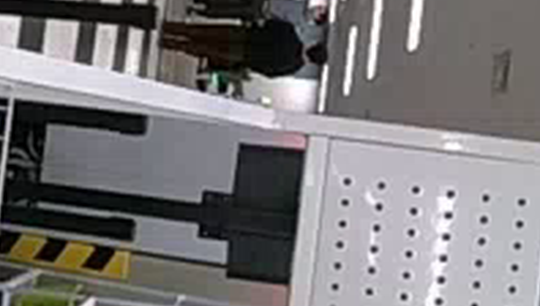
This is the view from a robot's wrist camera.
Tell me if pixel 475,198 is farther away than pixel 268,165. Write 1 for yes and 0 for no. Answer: 0
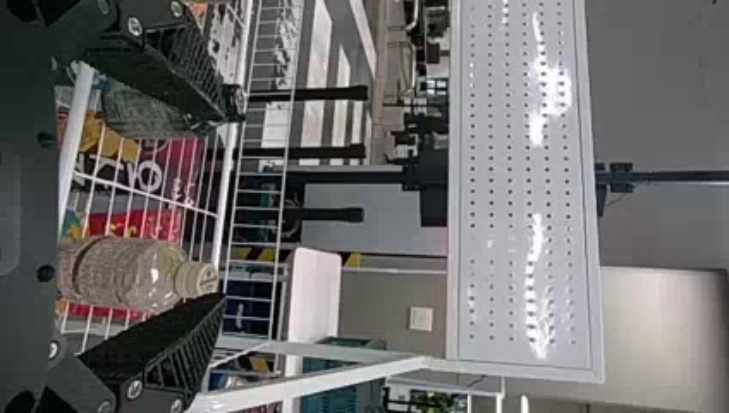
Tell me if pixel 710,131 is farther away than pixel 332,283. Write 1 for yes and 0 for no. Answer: 1
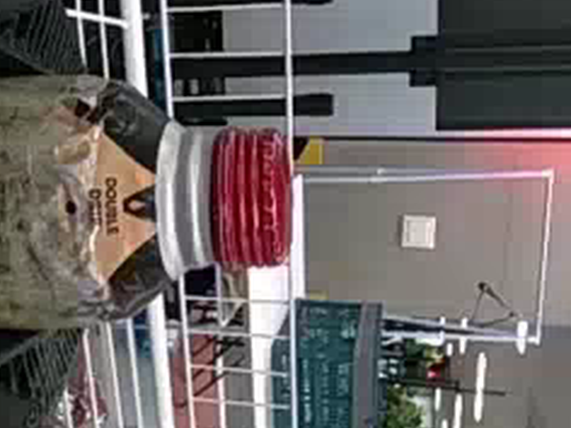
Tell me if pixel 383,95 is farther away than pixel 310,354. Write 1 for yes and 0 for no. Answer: 1
